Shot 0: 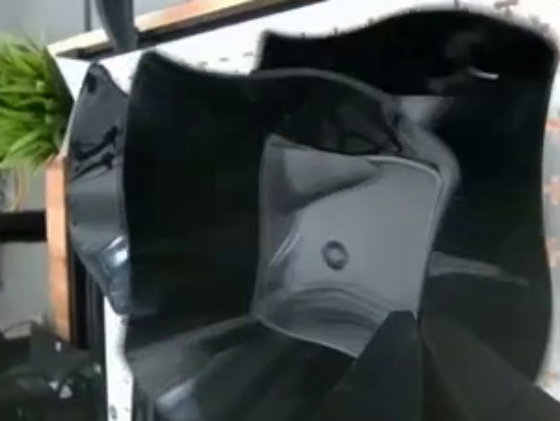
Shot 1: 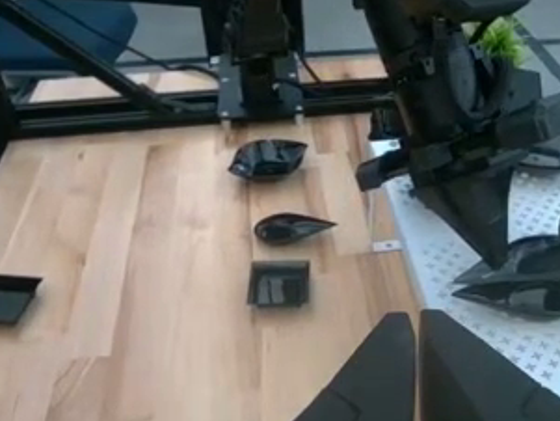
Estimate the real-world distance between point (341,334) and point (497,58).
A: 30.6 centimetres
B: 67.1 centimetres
A
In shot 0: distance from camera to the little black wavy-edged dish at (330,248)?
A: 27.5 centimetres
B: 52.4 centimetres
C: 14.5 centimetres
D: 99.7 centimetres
C
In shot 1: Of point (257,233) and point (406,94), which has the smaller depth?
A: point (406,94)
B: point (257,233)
A
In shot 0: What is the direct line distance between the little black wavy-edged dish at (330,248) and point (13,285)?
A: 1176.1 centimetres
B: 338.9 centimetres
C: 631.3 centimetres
B
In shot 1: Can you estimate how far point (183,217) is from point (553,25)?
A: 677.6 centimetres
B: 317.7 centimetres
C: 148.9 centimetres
B
